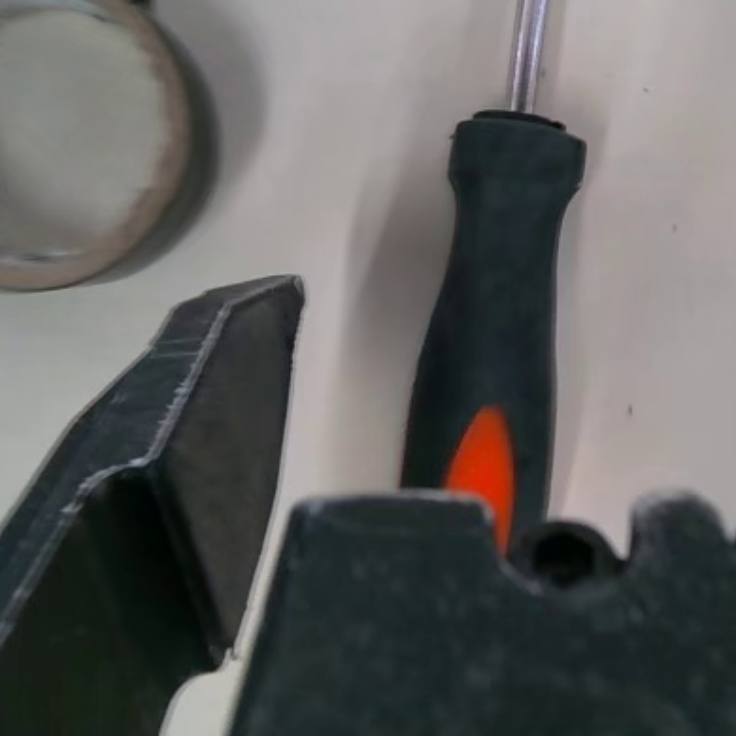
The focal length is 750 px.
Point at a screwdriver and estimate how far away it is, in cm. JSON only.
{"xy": [491, 340], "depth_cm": 11.9}
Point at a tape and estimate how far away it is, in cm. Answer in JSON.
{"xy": [27, 114], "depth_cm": 13.0}
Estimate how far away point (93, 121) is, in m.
0.13
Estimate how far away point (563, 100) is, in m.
0.14
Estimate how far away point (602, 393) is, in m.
0.14
